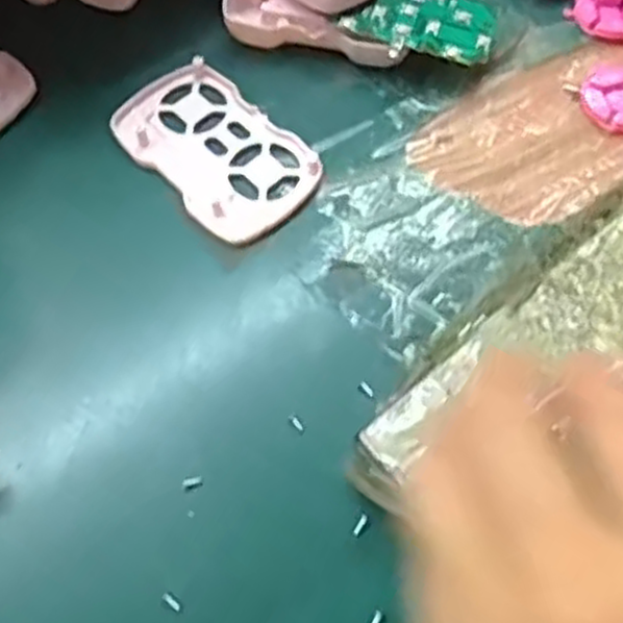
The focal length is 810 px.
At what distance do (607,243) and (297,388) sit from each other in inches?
4.79

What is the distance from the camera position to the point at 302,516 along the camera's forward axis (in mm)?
269

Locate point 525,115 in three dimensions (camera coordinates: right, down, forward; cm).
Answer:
(9.2, -8.5, 35.1)

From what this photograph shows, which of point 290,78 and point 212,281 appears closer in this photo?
point 212,281

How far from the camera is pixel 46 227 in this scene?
1.048ft

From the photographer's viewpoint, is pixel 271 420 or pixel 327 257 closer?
pixel 271 420

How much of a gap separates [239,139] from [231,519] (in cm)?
15.6

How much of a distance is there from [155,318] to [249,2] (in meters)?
0.164

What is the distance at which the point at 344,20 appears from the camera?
343 mm

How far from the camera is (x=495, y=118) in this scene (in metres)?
0.350

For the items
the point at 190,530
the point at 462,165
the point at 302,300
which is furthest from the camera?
the point at 462,165

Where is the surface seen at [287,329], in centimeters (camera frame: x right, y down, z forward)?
(-0.9, 0.6, 29.8)

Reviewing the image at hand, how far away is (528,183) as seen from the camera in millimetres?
334

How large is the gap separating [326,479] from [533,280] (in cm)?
9.9

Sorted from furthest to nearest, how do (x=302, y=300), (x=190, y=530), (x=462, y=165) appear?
(x=462, y=165)
(x=302, y=300)
(x=190, y=530)

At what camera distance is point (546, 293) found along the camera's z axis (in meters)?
0.284

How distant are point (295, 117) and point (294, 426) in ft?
0.450

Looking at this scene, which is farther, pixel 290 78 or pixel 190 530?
pixel 290 78

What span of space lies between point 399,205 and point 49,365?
149 millimetres

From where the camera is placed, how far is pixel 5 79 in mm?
342

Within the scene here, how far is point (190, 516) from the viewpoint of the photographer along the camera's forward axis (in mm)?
268

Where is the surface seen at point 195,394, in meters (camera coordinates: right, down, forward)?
(-0.041, 0.029, 0.286)

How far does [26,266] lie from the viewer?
0.313m
